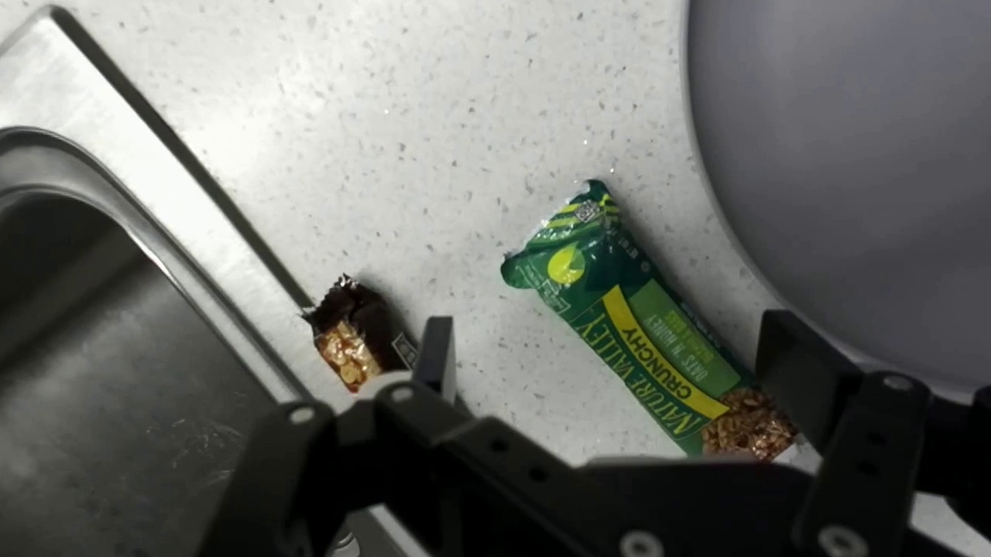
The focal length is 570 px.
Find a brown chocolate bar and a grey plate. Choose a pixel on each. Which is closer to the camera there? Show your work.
Brown chocolate bar: pixel (366, 349), depth ≈ 22.3 cm
Grey plate: pixel (841, 97), depth ≈ 19.8 cm
Comparison: 19.8 < 22.3
Answer: grey plate
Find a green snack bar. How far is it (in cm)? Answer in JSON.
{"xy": [590, 271], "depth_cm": 20.3}
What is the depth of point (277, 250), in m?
0.242
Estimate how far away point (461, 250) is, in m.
0.232
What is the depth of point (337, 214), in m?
0.234
